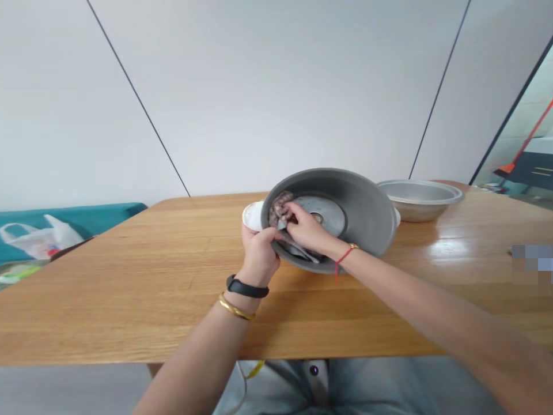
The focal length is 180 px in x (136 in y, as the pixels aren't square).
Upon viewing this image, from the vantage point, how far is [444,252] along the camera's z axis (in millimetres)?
409

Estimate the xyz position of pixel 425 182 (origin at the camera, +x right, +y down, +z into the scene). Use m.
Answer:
(0.487, -0.106, 0.549)

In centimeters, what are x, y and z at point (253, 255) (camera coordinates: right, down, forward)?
(-3.2, 9.0, 25.9)

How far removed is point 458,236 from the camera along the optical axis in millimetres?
470

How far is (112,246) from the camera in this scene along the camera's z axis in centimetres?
62.2

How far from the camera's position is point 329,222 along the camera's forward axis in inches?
15.60

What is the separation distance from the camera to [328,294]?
338 millimetres

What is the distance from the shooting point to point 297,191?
42.0 cm

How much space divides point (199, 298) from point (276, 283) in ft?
0.520

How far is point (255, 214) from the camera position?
0.995ft

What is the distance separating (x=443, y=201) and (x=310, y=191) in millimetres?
362

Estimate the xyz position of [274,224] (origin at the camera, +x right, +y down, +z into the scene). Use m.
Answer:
(-0.003, 0.039, 0.307)

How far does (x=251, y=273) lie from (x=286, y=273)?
19.4 centimetres

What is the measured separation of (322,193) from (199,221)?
569 millimetres

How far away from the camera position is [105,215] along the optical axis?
1.011 m

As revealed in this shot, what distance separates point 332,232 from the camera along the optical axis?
0.398 metres

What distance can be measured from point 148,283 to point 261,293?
33.0 cm

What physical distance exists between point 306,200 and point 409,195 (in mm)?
418
